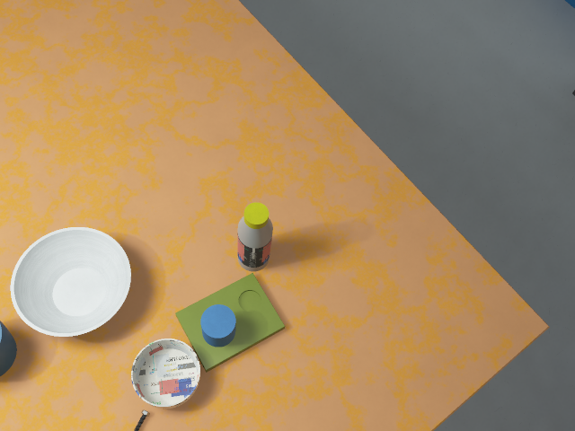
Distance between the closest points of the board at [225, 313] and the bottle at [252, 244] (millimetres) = 6 mm
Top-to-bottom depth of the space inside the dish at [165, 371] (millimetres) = 30 mm
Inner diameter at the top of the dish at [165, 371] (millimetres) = 80 mm
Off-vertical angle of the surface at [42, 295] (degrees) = 43°
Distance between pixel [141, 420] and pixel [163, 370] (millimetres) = 65 mm
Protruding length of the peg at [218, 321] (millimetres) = 42 mm
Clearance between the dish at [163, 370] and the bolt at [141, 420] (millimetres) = 8 mm
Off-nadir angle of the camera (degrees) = 27°
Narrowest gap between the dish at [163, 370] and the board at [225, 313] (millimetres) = 4 mm
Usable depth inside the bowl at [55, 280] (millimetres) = 44 mm
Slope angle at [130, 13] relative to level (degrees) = 0°
